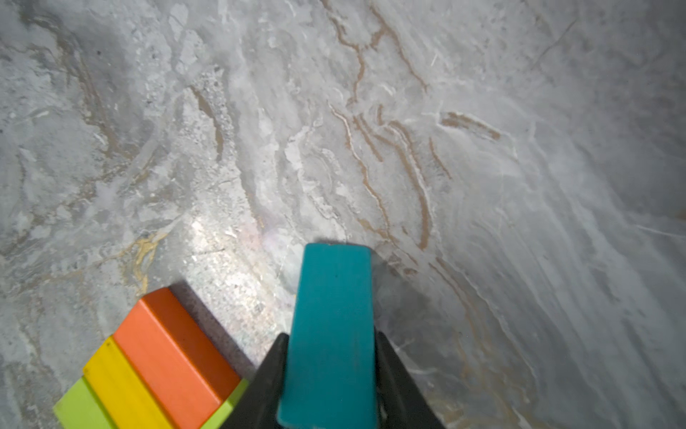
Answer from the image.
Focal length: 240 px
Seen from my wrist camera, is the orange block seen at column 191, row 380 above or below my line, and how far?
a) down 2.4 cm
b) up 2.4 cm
a
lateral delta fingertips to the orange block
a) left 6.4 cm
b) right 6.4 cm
a
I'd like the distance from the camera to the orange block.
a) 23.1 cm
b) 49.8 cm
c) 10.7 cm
c
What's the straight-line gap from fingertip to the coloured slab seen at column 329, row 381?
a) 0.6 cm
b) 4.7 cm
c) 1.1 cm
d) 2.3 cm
d
